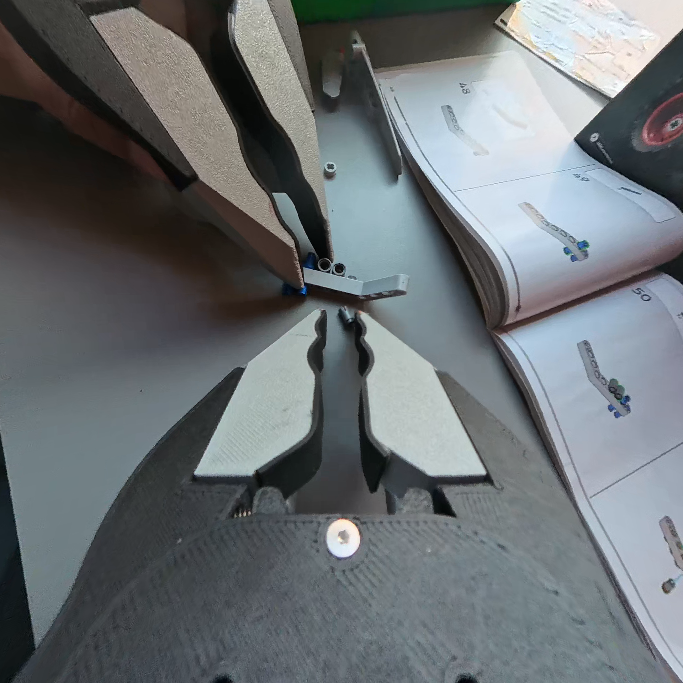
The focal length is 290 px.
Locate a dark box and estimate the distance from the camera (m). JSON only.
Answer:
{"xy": [643, 122], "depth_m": 0.168}

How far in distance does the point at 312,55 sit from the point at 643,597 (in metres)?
0.362

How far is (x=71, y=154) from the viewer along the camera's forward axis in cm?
15.7

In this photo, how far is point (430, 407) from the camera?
0.081m

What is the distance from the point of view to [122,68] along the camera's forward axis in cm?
8.0

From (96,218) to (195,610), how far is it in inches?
7.29

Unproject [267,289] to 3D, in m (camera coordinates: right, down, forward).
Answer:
(-0.040, -0.028, 0.154)

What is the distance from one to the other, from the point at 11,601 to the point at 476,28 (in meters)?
0.468

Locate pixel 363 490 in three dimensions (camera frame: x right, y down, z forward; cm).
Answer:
(1.0, 7.1, 13.6)

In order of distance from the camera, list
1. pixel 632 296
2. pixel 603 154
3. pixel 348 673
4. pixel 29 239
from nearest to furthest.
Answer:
1. pixel 348 673
2. pixel 29 239
3. pixel 632 296
4. pixel 603 154

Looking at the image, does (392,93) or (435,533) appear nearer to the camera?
(435,533)

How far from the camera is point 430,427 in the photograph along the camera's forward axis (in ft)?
0.247

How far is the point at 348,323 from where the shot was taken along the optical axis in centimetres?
15.2

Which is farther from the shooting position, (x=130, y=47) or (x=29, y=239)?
(x=29, y=239)

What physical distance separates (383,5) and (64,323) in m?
0.290

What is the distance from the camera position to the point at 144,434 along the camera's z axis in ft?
0.428

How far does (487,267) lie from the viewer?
0.491 feet

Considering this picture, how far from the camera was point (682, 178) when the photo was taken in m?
0.162
